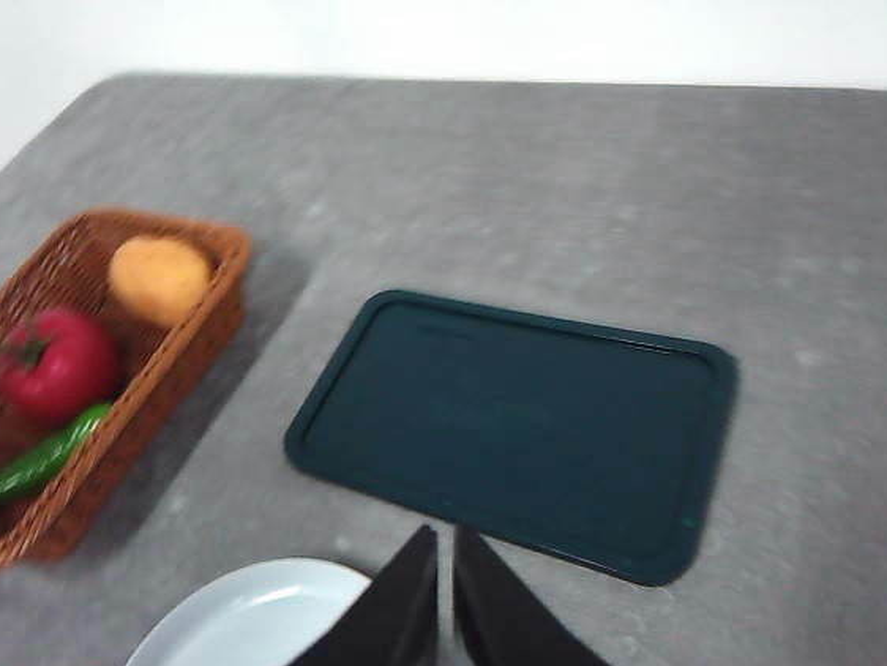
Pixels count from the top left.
Query: Toward which side edge of the image should the plate seen at 220,646 be moved to line up with the gripper?
Result: Right
Query: The wicker basket seen at 41,527 left or right of gripper?
Result: Left
Query: Based on this camera view, which vertical direction (down or up) increases the gripper's clearance from the plate seen at 220,646?
Result: Up
Query: As seen in the frame, should the plate seen at 220,646 be carried up or down to reach the wicker basket seen at 41,527?
Result: Up
